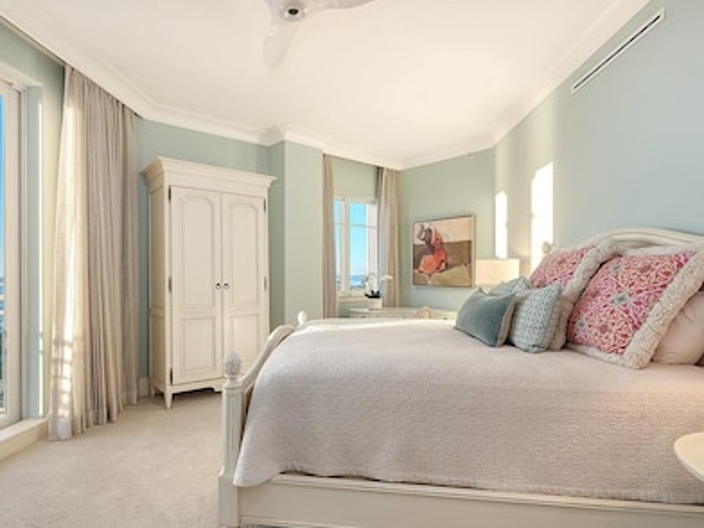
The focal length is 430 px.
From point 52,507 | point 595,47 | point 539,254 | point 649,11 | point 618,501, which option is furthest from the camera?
point 539,254

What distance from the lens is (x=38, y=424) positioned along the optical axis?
2.54m

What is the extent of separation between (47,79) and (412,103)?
2.79 m

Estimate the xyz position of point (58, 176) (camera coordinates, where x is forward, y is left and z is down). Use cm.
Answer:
(279, 206, -60)

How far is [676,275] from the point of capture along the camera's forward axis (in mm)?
1812

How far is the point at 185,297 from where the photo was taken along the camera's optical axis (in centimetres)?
343

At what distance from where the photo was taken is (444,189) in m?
5.14

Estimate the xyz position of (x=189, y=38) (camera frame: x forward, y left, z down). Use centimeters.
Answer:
(269, 105, -142)

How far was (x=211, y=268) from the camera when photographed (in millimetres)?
3581

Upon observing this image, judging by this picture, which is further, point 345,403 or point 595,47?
point 595,47

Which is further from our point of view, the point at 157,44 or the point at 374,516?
the point at 157,44

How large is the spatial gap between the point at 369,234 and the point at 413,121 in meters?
1.60

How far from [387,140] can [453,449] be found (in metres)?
3.83

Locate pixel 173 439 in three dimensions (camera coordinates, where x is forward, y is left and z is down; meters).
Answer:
(2.66, 1.19, 1.15)

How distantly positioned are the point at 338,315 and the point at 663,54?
141 inches

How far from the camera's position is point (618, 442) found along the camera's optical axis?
4.96 ft

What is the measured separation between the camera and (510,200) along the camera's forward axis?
428cm

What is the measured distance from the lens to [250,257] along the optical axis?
3.86 metres

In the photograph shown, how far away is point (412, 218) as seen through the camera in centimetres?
542

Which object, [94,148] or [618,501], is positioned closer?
[618,501]

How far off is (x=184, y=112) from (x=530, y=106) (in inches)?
117

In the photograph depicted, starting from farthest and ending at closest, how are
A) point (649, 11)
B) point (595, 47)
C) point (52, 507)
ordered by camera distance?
point (595, 47) → point (649, 11) → point (52, 507)

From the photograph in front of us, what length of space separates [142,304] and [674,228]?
366 centimetres
